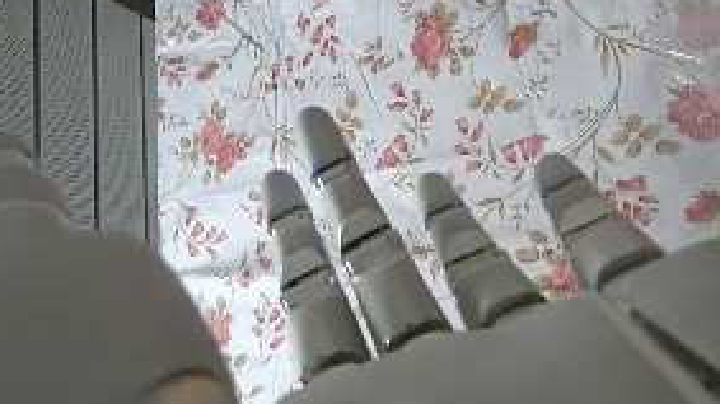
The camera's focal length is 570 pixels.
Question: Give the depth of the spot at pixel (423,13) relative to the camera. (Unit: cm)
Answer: 78.4 centimeters.

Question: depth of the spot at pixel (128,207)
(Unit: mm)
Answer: 1801 millimeters.

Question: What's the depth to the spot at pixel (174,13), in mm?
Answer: 1001 millimeters.

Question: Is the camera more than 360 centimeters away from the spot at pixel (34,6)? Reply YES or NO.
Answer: NO.

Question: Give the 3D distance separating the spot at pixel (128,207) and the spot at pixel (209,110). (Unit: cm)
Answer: 101.1 centimeters.

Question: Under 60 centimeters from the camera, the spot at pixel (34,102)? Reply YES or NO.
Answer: NO.

